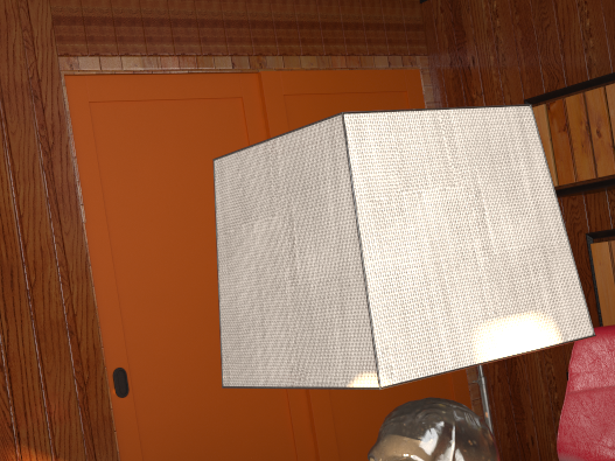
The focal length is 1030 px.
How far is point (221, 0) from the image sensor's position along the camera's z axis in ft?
13.9

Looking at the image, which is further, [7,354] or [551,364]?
[551,364]

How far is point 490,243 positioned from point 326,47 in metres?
3.48

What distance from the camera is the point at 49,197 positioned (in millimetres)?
3732

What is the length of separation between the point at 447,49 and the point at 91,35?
64.9 inches

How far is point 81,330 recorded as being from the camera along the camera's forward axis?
3.73 meters

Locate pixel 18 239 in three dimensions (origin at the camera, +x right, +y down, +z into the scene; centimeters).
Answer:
(-100, 3, 365)

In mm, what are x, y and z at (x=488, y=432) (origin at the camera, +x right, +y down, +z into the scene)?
(214, 239, 1213)

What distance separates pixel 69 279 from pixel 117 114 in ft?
2.20

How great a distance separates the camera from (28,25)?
3.77 meters

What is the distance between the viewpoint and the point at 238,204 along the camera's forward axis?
1210 millimetres

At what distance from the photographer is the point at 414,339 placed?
1026mm

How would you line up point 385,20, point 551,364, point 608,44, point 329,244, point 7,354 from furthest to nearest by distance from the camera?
point 385,20 → point 551,364 → point 608,44 → point 7,354 → point 329,244

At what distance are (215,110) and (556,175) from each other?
4.53ft

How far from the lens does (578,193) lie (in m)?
3.81

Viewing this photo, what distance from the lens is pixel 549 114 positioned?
3819 mm

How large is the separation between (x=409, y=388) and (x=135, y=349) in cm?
129

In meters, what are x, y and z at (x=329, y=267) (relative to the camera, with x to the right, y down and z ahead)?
(0.02, 0.04, 1.06)

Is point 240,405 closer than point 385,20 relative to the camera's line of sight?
Yes

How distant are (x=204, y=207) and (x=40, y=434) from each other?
1.08 meters

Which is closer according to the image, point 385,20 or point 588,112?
point 588,112

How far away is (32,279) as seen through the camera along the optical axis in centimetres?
366

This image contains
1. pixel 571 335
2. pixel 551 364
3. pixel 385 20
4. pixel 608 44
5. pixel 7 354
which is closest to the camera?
pixel 571 335
